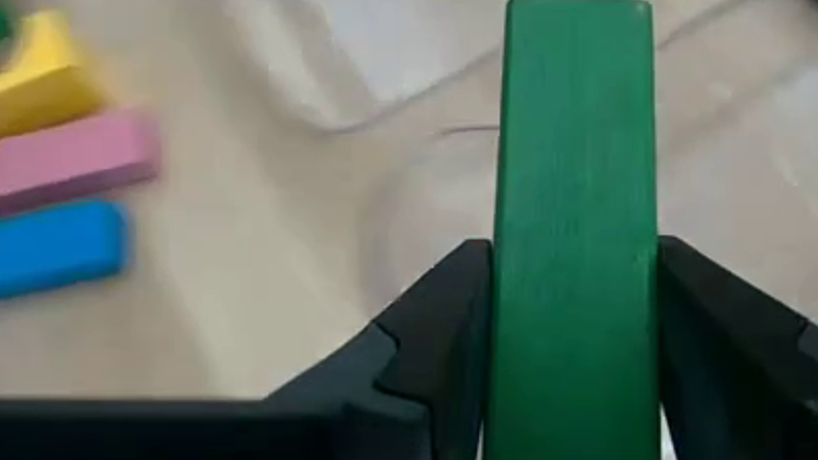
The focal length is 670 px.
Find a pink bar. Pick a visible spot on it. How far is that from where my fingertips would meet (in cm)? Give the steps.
Where the fingertips would meet: at (572, 261), depth ≈ 10.9 cm
Pink bar: at (7, 176), depth ≈ 24.3 cm
Ahead = object depth − fingertip depth = 24.3 − 10.9 = 13.4 cm
Right of the fingertips ≈ -19.3 cm
Down from the fingertips ≈ -0.8 cm
Total distance = √(ahead² + right² + down²) = √(13.4² + (-19.3)² + (-0.8)²) = 23.5 cm
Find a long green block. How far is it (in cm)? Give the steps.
Position in the image: (575, 401)
Opposite edges: (496, 242), (655, 242)
Size in the image = 655 − 496 = 159 px
Real size ≈ 2.2 cm
Distance from the camera = focal length × real size ÷ size in the image = 670 × 2.2 ÷ 159 = 9.3 cm
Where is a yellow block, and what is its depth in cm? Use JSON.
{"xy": [42, 91], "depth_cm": 25.0}
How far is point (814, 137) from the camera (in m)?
0.284
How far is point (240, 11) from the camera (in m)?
0.296
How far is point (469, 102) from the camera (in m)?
0.283
